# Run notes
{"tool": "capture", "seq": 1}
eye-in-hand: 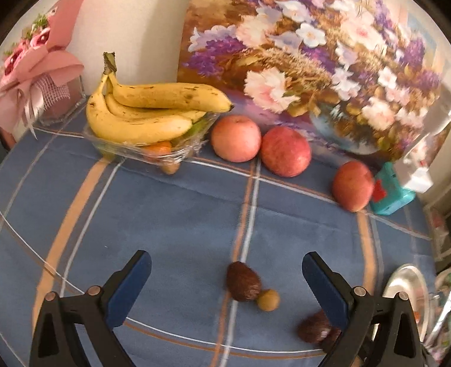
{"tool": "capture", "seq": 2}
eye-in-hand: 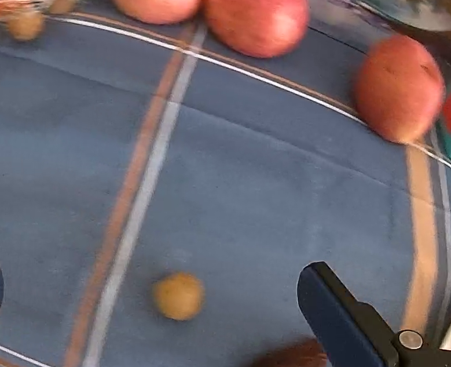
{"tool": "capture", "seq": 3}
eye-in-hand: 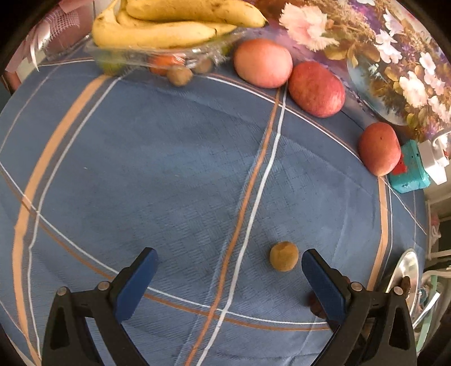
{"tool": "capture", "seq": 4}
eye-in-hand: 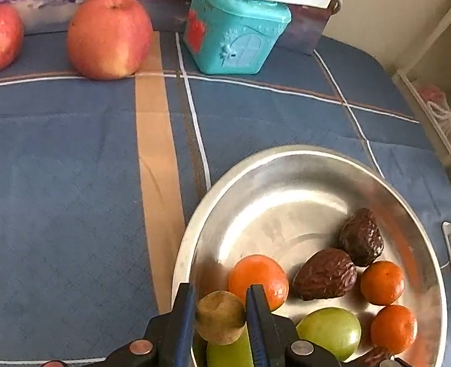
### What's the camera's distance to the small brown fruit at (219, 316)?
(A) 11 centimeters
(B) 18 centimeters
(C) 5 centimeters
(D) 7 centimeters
(A)

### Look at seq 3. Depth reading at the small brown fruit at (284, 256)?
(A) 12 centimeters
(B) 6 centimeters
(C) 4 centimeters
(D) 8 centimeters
(A)

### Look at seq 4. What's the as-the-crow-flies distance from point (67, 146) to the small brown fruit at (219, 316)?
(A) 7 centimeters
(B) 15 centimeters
(B)

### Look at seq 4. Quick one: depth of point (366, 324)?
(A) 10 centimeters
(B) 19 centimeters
(B)

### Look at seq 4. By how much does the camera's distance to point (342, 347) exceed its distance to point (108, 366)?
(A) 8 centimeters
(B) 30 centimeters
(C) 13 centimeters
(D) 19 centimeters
(A)

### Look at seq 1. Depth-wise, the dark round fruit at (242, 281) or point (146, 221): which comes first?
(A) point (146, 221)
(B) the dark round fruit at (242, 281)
(B)

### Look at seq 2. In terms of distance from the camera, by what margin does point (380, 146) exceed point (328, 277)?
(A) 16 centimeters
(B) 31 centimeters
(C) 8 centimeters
(A)

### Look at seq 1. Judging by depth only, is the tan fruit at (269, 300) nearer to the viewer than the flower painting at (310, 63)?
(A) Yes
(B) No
(A)

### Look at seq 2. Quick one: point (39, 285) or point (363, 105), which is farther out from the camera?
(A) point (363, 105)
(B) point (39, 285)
(A)

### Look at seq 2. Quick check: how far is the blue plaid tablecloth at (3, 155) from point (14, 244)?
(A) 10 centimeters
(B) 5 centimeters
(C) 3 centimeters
(B)

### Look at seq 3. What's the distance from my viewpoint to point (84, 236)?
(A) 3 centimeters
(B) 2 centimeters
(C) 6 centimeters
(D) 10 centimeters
(D)

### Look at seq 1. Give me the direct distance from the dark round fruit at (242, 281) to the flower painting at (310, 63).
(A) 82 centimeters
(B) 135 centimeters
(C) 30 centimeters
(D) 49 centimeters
(C)

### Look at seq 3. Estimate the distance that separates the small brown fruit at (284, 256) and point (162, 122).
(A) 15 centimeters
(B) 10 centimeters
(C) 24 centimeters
(A)

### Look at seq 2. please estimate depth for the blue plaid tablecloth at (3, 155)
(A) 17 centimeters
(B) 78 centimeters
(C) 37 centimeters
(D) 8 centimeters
(A)

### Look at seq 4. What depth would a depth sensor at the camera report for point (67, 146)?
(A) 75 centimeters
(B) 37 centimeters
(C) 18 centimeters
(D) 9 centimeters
(C)

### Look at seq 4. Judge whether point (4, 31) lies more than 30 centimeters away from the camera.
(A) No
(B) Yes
(A)

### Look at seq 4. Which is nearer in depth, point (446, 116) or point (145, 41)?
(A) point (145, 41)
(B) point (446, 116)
(A)

